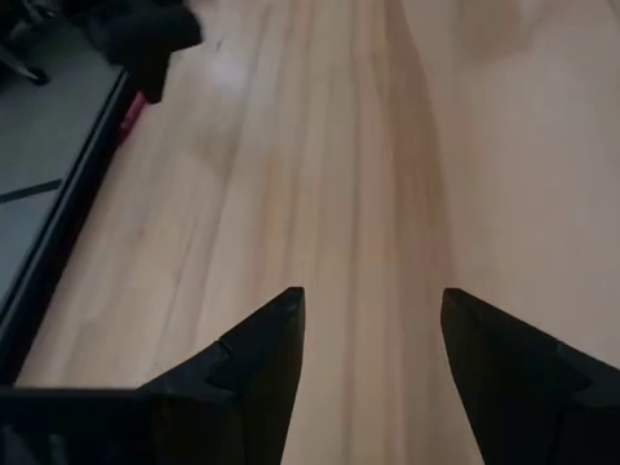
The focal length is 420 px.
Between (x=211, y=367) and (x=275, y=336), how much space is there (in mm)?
14

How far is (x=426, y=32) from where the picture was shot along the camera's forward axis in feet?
0.977

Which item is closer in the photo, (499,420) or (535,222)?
(499,420)

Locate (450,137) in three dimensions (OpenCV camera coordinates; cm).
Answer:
(8.1, -5.5, 23.8)

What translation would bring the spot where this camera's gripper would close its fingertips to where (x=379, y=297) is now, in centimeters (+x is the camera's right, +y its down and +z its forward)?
(1.6, 1.2, 9.4)

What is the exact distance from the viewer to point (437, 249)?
0.666ft

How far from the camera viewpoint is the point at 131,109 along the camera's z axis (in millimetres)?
403

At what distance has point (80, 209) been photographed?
34.0 cm

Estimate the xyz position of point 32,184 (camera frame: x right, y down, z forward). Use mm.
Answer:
(-1380, -242, 2181)

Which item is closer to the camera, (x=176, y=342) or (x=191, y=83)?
(x=176, y=342)

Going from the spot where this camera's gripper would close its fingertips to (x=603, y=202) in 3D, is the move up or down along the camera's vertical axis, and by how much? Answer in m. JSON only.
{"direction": "up", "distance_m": 0.034}

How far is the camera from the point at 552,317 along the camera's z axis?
0.165 m

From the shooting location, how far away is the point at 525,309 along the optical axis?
6.74 inches

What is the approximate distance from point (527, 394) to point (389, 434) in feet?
0.378

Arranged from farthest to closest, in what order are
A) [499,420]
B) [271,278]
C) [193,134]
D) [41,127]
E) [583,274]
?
[41,127], [193,134], [271,278], [583,274], [499,420]

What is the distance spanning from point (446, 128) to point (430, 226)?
69 millimetres

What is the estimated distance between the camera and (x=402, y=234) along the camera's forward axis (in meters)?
0.216

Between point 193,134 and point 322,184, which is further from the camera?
point 193,134

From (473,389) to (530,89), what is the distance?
209mm

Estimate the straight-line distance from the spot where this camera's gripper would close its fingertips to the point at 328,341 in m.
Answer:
0.098

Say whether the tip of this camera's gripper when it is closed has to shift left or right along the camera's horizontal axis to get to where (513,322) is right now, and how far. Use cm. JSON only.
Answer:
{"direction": "right", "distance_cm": 2.3}

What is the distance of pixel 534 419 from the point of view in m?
0.064

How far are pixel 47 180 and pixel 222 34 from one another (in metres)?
2.098

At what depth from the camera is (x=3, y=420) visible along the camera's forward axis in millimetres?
36

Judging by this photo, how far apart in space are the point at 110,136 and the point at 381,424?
1.103 ft

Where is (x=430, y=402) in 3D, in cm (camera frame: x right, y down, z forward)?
(4.9, 6.9, 16.7)

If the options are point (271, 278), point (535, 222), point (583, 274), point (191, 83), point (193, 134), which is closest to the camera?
point (583, 274)
